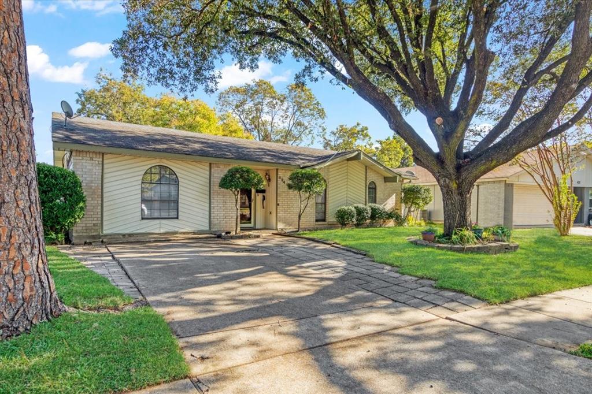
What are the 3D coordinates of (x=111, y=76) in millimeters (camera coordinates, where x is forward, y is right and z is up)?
(27156, -15401, 10050)

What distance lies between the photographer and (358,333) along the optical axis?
3684 millimetres

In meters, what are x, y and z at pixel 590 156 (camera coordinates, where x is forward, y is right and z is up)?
(21.52, 19.46, 2.69)

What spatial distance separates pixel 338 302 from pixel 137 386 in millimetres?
2945

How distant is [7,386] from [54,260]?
5.33 m

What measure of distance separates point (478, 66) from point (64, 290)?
960cm

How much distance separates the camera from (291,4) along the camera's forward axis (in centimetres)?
888

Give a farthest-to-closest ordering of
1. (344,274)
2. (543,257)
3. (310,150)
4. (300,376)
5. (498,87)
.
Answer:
1. (310,150)
2. (498,87)
3. (543,257)
4. (344,274)
5. (300,376)

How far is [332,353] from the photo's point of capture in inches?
125

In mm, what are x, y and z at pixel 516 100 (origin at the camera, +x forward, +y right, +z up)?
(8953, 6063, 2662)

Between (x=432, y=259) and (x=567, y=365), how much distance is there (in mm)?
4489

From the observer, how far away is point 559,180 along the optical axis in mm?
20016

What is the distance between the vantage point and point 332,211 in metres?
15.8

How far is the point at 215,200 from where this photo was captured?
40.6 ft

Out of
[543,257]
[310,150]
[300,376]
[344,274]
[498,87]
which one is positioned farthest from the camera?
[310,150]

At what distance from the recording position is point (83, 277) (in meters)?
5.39

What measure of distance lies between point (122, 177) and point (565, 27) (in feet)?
42.5

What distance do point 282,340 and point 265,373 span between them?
2.15 ft

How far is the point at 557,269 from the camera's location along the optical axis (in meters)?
7.05

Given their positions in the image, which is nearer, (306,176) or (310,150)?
(306,176)

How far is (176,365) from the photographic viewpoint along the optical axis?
274 cm

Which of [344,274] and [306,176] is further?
[306,176]

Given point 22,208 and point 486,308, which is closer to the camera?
point 22,208
